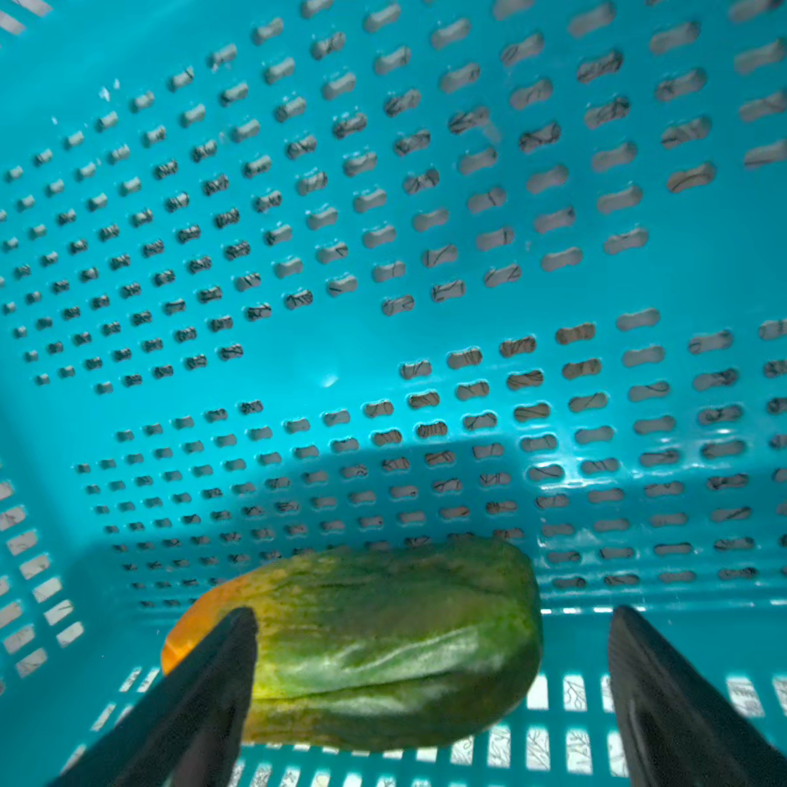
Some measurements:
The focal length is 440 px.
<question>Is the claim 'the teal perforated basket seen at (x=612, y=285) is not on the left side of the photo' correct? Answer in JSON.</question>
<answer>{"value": "yes"}</answer>
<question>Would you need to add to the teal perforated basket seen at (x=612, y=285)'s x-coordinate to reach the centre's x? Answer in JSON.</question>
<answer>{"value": "no"}</answer>
